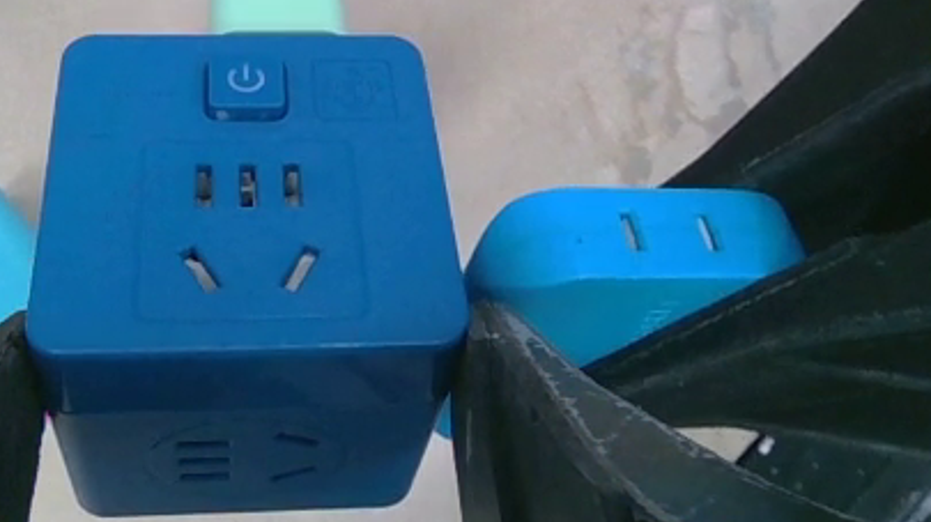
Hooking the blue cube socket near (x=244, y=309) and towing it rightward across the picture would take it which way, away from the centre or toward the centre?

toward the centre

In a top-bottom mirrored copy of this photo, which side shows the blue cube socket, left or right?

left

